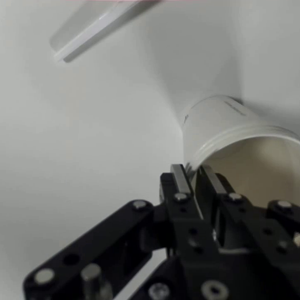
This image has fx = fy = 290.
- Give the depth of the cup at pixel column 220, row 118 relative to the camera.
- 19.1 cm.
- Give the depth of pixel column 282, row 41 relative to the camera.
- 22.3 cm.
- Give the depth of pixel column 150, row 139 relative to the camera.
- 25.8 cm.
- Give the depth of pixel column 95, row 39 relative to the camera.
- 21.6 cm.
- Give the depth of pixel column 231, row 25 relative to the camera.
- 21.6 cm.
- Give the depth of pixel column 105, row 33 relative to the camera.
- 21.4 cm.
